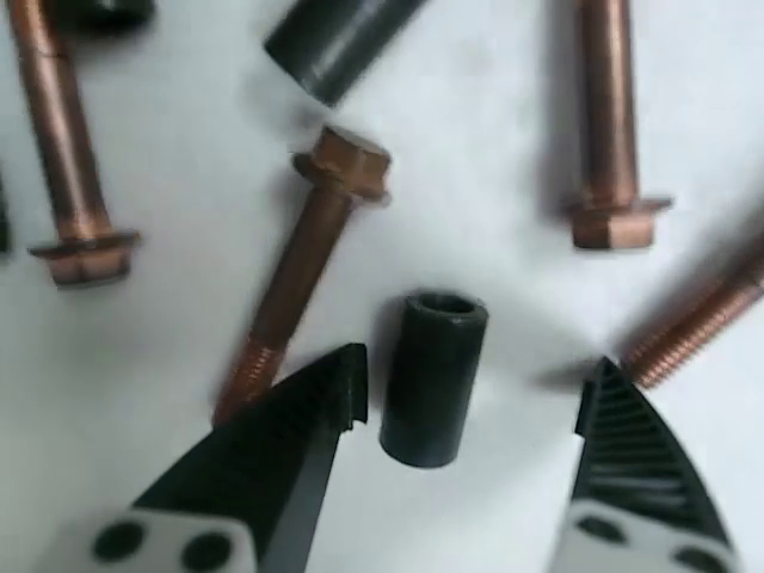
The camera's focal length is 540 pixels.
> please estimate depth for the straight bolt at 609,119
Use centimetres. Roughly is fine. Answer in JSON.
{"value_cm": 10}
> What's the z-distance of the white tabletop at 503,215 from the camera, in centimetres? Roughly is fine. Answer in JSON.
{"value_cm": 11}
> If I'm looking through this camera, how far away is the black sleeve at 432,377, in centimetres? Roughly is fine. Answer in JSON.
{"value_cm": 11}
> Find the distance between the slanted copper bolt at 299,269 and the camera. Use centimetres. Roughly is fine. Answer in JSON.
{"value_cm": 11}
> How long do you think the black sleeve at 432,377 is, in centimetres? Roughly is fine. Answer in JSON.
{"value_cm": 4}
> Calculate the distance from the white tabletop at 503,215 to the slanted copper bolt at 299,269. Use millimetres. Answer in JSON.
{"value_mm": 43}
